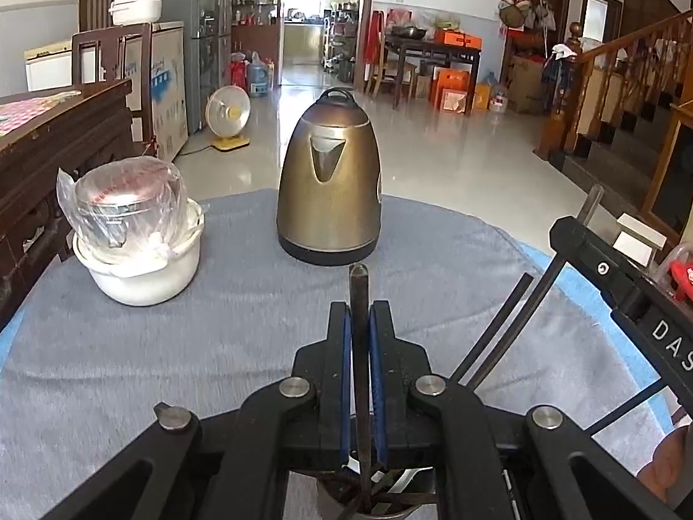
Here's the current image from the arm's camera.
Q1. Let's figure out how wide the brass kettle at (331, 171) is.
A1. 5.3 inches

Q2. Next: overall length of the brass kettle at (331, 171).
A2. 9.7 inches

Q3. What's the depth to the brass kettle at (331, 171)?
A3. 18.9 inches

